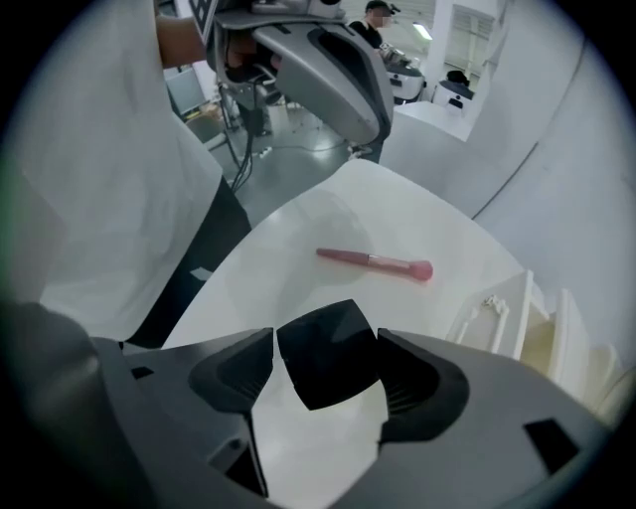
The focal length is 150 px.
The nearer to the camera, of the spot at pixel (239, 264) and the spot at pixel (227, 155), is the spot at pixel (239, 264).
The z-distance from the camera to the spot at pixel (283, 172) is 149.1 cm.
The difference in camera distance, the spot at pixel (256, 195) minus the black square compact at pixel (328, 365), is 126.0 cm.
